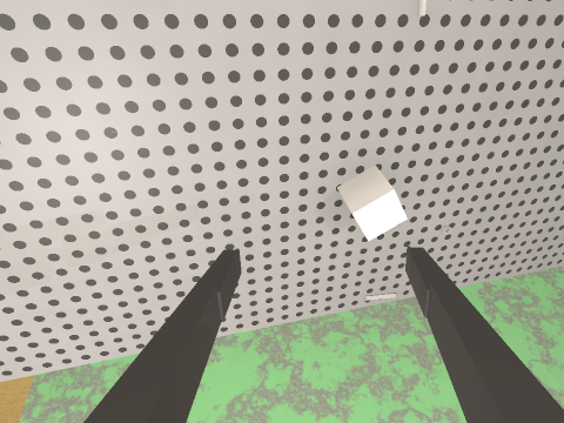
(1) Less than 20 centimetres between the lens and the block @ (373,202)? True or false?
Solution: False
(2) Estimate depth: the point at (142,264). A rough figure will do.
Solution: 39 centimetres
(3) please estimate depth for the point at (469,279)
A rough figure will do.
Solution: 53 centimetres
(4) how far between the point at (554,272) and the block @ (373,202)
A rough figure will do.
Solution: 93 centimetres
